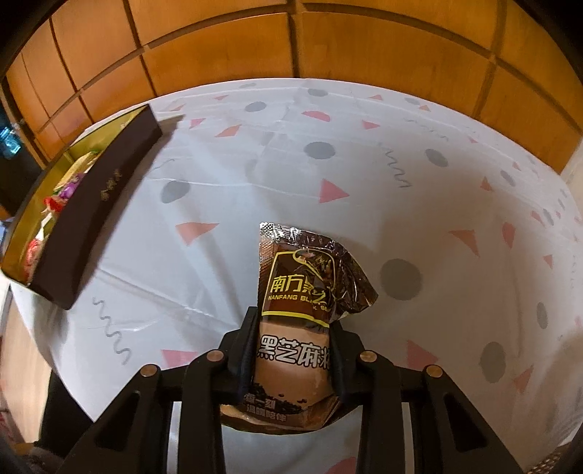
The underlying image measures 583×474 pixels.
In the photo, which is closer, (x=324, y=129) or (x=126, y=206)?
(x=126, y=206)

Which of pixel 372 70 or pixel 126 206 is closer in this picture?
pixel 126 206

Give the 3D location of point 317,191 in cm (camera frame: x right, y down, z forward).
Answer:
(2.1, -5.0, 17.5)

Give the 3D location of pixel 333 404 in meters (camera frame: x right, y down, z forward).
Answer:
(0.018, 0.062, 0.076)

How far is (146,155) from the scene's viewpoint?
0.225 m

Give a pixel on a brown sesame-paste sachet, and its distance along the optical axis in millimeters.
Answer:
(299,288), 101 millimeters

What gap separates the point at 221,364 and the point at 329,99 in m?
0.336

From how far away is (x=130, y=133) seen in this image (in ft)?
0.619

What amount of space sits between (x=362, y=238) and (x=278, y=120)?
18.2 cm

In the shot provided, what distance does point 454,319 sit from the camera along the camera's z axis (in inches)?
4.67

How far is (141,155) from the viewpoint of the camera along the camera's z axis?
0.721 feet

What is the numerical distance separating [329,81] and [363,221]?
0.324 meters

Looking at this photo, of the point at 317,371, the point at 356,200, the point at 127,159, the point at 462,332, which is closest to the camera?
the point at 317,371

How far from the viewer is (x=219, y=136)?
22.5 centimetres

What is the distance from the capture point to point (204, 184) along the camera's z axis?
186mm

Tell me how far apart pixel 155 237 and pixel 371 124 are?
0.265 meters

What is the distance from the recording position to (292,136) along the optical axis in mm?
216

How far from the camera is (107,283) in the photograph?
0.463 ft
